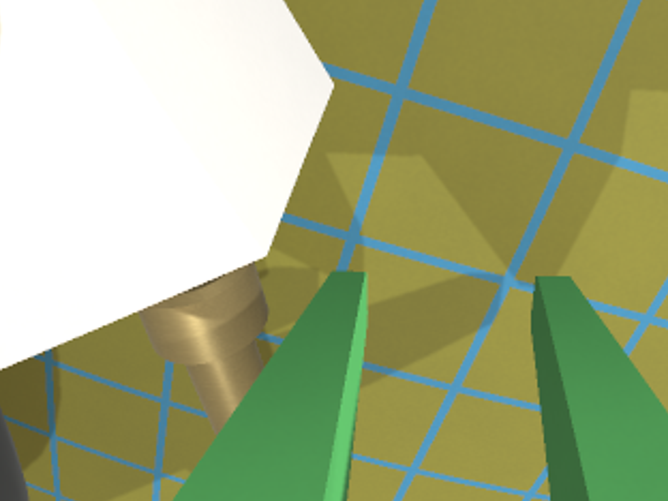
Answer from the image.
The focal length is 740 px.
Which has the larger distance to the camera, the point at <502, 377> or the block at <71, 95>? The point at <502, 377>
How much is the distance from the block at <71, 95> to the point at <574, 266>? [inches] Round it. 3 inches
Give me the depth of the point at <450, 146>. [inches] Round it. 4 inches
